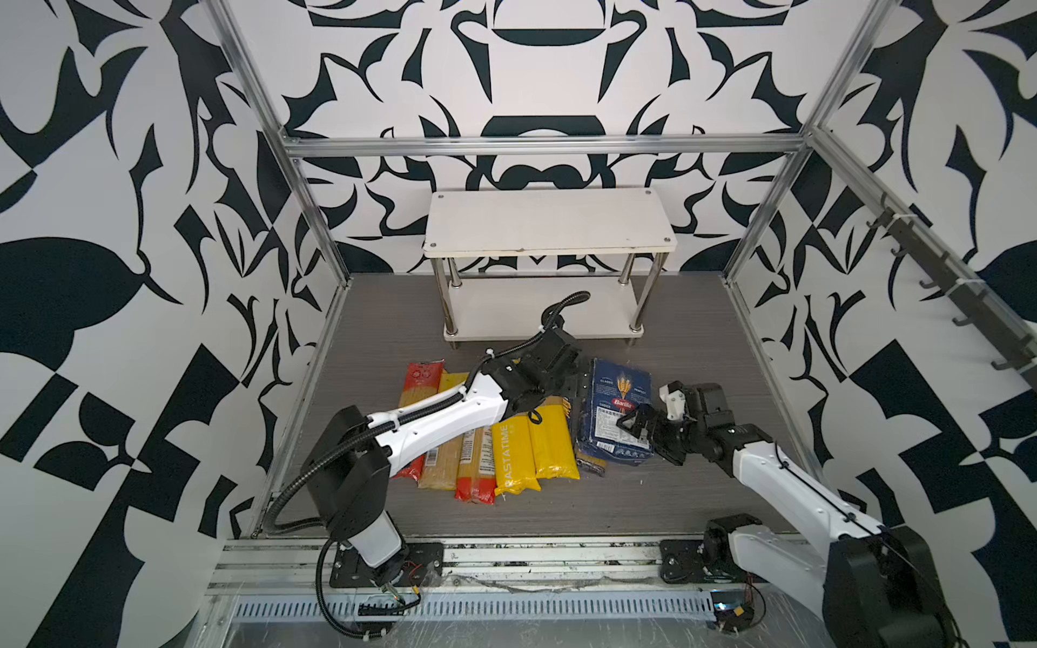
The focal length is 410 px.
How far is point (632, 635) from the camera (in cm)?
68.5
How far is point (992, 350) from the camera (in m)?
0.56
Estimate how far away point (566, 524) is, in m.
0.80
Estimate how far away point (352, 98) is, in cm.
87.9
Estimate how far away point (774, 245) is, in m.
1.08
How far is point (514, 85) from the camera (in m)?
0.86
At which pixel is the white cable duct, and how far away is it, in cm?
(582, 605), 71.5 cm
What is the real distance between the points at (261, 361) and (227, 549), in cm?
36.5
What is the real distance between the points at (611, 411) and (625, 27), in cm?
75.8
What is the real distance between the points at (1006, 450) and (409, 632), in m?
0.93
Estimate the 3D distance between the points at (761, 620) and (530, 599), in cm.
39.1
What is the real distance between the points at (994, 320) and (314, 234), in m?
1.35
